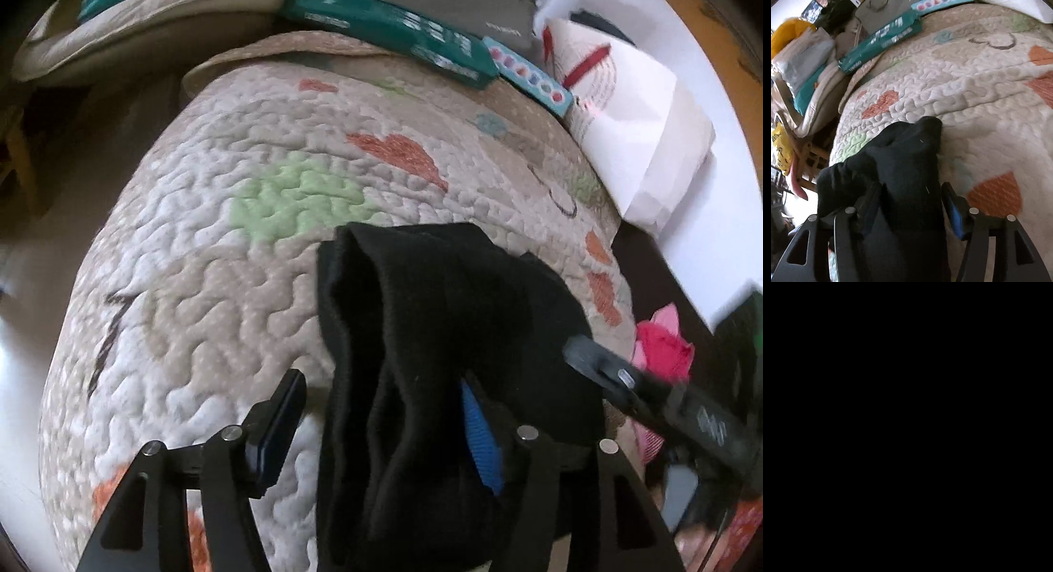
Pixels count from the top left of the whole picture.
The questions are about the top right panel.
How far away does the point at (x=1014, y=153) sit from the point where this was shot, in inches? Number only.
4.4
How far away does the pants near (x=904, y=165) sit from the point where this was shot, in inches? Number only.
4.2
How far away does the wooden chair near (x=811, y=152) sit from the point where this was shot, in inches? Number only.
26.8
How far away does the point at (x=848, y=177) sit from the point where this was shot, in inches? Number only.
5.6
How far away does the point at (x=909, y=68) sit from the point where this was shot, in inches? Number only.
10.9
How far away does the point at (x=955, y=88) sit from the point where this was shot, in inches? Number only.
6.6
